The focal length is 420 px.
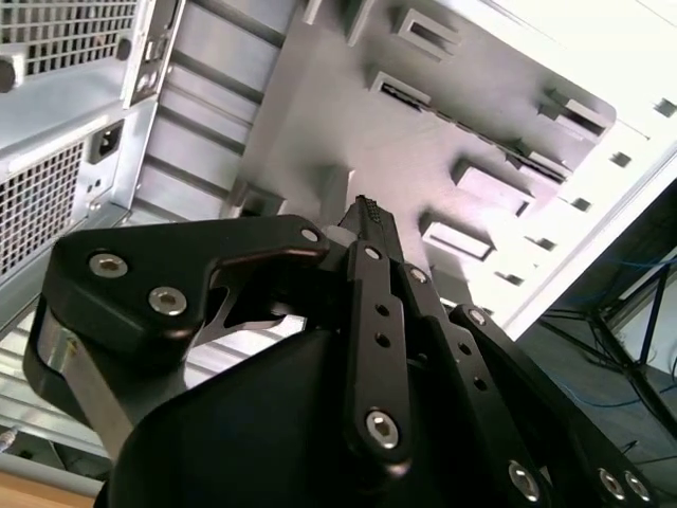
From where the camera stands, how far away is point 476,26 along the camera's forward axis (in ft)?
0.826

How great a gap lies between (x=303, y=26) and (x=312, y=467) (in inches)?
10.16

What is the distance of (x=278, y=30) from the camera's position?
26.3 cm

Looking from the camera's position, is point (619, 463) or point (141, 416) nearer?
point (141, 416)

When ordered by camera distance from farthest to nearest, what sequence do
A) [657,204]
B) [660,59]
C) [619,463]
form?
1. [657,204]
2. [660,59]
3. [619,463]

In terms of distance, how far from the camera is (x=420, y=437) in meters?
0.076

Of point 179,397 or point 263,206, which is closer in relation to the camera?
point 179,397

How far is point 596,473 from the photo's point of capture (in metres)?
0.080

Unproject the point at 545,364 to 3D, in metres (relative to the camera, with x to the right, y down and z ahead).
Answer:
(0.778, 0.426, 1.556)

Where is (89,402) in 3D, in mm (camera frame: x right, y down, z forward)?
(-44, 27, 74)

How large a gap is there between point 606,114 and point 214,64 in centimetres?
26.2

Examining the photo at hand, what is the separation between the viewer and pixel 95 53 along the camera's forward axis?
0.596 ft

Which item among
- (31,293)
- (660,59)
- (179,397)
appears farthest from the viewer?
(660,59)

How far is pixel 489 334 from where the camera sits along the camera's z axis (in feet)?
0.381

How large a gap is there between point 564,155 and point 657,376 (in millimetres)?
1441

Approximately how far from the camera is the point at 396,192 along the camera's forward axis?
30.8 centimetres

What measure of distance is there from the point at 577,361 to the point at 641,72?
1549 millimetres

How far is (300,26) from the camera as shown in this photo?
0.256 m

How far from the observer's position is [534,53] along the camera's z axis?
26.1 centimetres

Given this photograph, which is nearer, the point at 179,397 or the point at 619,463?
the point at 179,397

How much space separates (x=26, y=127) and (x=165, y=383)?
0.143m

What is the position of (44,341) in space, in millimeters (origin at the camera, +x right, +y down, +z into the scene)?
(-56, 17, 80)

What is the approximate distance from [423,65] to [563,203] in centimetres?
15.1
